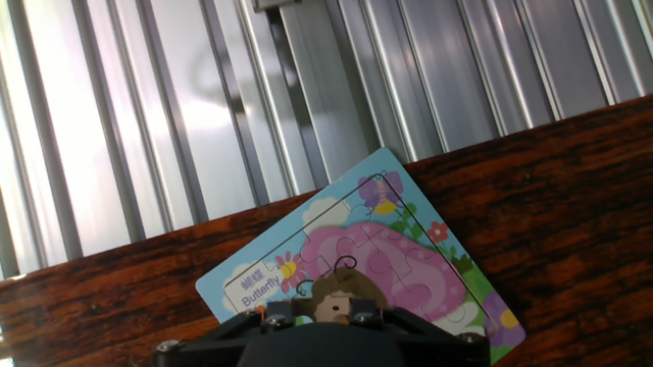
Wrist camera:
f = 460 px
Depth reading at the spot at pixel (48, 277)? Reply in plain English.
The camera is 28.5 centimetres from the spot at pixel (48, 277).
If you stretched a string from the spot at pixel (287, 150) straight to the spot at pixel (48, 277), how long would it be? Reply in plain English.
Looks like 16.6 centimetres.
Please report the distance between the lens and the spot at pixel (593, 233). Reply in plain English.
Close to 29.8 centimetres.
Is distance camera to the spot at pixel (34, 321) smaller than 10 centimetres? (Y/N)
N
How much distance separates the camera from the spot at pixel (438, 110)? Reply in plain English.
30.4 centimetres from the camera.
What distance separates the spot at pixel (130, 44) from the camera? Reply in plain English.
I'd say 30.3 centimetres.
